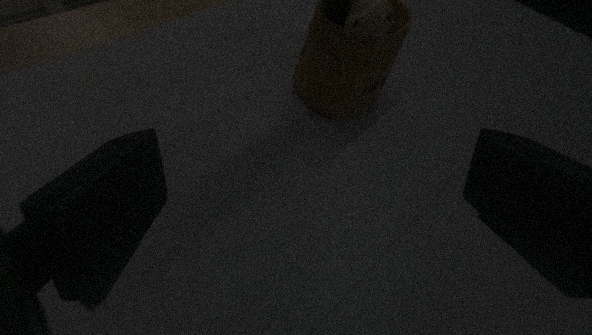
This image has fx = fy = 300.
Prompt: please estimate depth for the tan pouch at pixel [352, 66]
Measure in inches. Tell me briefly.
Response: Close to 8.6 in.

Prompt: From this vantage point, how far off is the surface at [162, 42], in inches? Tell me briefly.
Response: Maybe 11.4 in.

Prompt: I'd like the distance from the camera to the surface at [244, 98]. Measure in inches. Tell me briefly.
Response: About 10.4 in.

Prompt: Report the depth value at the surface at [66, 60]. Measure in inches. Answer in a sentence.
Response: The depth is 10.2 in.

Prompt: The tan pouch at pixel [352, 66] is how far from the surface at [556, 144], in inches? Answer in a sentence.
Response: It's about 8.9 in.

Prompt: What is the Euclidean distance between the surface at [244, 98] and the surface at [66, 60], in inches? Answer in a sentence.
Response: My estimate is 6.2 in.

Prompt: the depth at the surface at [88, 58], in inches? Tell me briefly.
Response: Depth: 10.4 in.

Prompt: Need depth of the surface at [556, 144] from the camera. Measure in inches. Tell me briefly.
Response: About 11.4 in.

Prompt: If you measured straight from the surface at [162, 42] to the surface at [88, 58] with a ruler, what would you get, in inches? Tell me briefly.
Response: roughly 2.5 in

